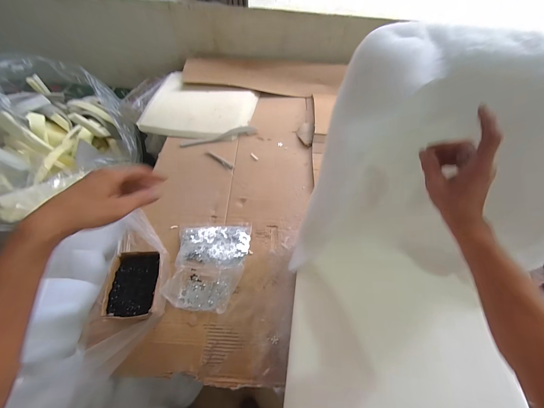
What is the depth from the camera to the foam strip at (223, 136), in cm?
94.0
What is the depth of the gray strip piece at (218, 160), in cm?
86.5
